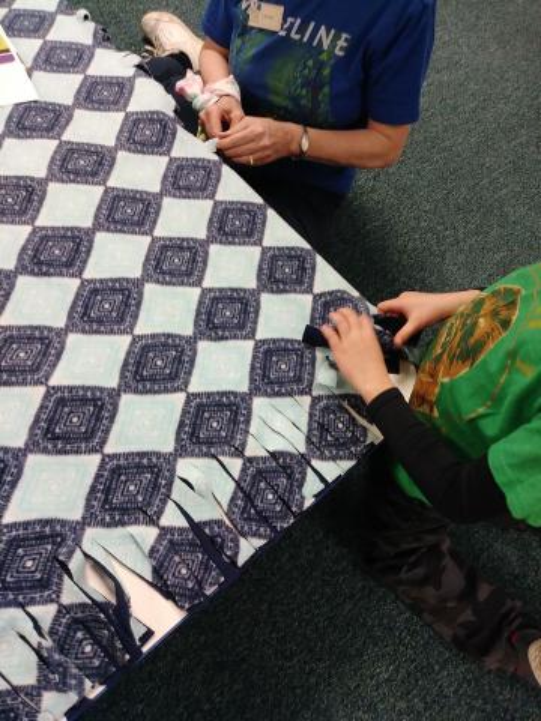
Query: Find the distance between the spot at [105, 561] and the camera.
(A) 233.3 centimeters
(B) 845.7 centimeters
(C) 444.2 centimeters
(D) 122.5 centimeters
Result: D
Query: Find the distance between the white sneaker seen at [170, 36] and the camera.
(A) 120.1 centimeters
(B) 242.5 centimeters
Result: B
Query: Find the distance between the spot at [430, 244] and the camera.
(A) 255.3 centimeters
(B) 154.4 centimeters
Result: A
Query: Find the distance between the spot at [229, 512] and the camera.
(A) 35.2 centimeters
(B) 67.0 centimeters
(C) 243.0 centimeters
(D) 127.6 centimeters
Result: D
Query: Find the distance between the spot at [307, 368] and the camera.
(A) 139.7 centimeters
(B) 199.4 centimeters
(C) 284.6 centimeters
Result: A
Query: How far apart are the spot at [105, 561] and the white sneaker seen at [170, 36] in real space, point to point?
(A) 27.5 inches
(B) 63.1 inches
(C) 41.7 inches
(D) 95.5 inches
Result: B
